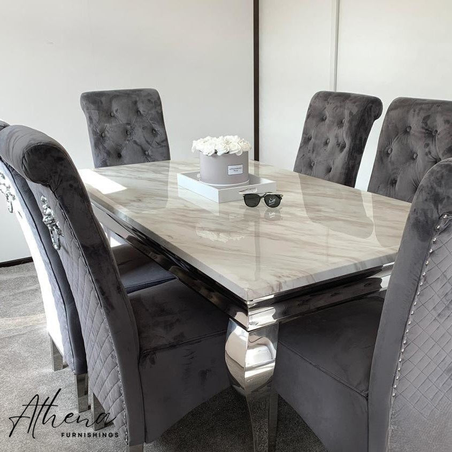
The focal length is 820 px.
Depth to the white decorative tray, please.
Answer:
about 294 cm
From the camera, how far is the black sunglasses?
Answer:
about 282 cm
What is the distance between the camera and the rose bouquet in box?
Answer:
about 297 cm
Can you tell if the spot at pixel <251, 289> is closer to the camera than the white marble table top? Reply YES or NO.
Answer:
YES
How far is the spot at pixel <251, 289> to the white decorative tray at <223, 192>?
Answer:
about 81 cm
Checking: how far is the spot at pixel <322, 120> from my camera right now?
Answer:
about 369 cm
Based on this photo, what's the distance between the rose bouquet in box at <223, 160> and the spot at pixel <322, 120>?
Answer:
about 87 cm
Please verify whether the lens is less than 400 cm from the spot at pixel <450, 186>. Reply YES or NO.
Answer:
YES
